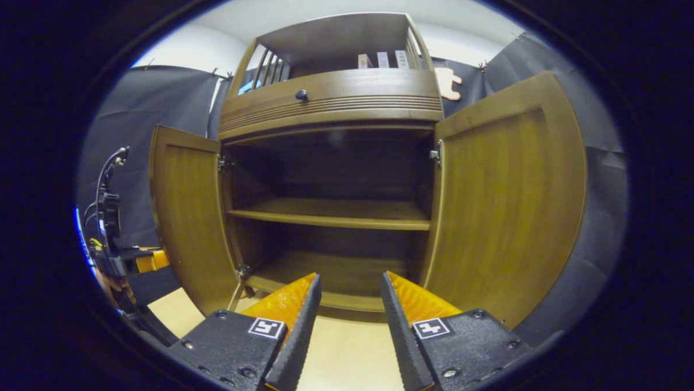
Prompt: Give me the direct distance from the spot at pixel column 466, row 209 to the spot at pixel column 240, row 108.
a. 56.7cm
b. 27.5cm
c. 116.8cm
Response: a

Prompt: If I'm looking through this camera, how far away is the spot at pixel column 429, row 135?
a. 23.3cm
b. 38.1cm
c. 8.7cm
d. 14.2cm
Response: b

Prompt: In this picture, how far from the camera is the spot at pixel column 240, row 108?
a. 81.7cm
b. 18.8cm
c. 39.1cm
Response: c

